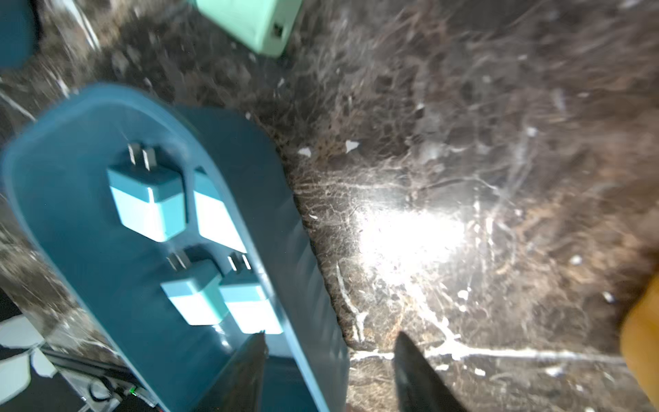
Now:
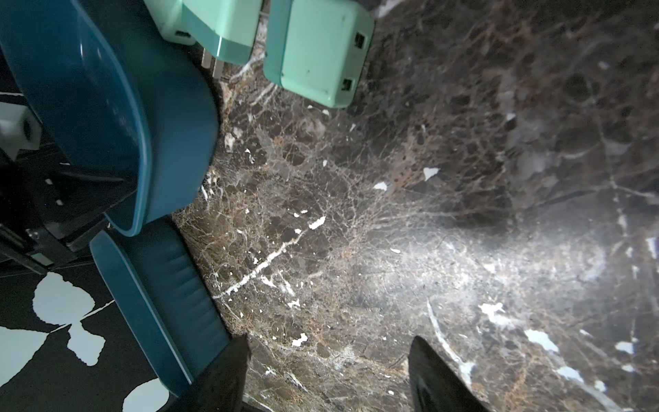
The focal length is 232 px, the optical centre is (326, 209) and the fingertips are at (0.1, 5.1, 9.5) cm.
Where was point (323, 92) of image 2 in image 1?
[250, 30]
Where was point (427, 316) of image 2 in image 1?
[335, 276]
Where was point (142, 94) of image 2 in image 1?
out of view
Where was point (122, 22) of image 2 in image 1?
out of view
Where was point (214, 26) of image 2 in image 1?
out of view
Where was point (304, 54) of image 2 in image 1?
out of view
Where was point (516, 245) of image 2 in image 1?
[409, 218]
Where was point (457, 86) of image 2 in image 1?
[383, 65]
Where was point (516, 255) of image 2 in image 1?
[408, 226]
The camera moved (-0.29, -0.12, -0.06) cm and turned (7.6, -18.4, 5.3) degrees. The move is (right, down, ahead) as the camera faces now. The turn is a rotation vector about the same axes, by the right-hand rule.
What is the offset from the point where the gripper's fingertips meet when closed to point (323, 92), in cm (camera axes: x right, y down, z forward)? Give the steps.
Same point in image 1: (250, 30)
Lens distortion: small
Without the rotation = (250, 30) rotated by (-7.6, 18.4, -5.3) degrees = (317, 86)
Parallax in x = 317 - 323 = -6 px, too small to triangulate
Estimated depth ~ 11.3 cm
Right of the camera ~ -0.1 cm
Down from the camera ~ -5.3 cm
Offset = (right, down, depth) - fingertips = (-0.1, -5.3, 11.3) - (0.1, 5.1, 9.5) = (-0.2, -10.4, 1.8) cm
Between the fingers? no
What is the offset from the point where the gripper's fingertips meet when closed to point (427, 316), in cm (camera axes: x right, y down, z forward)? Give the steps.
Same point in image 1: (335, 276)
Lens distortion: small
Without the rotation = (335, 276) rotated by (-7.6, 18.4, -5.3) degrees = (425, 313)
Parallax in y = 313 - 316 = -3 px, too small to triangulate
Estimated depth ~ 15.4 cm
Right of the camera ~ 6.7 cm
Down from the camera ~ 6.6 cm
Offset = (right, down, depth) - fingertips = (6.7, 6.6, 15.4) - (0.1, 5.1, 9.5) = (6.6, 1.5, 5.9) cm
Between the fingers? no
